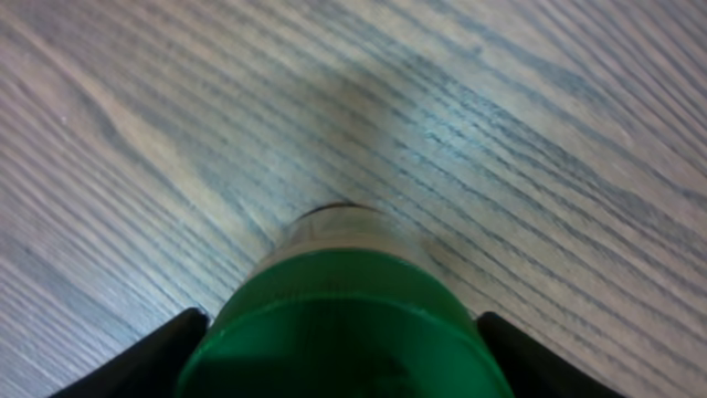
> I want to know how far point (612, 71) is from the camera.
133 mm
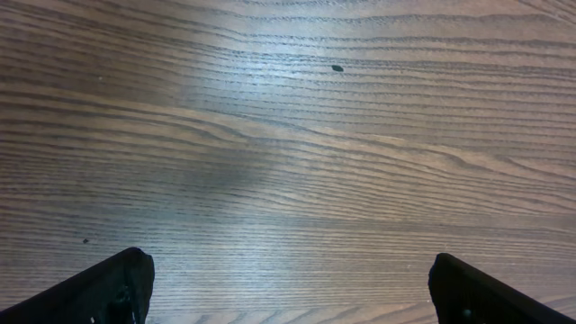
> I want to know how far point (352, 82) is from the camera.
210 mm
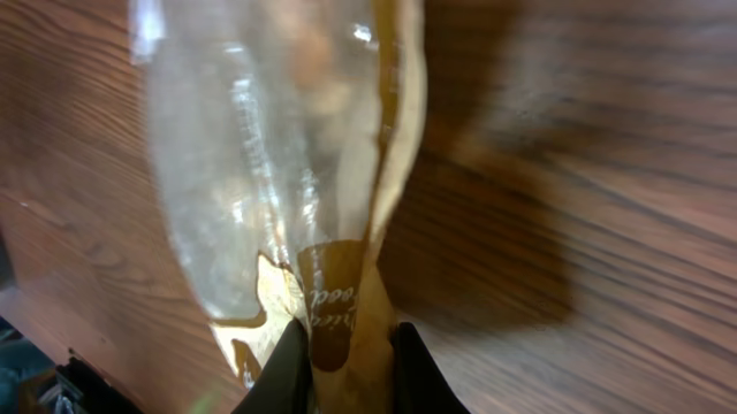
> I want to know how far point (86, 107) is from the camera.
216 mm
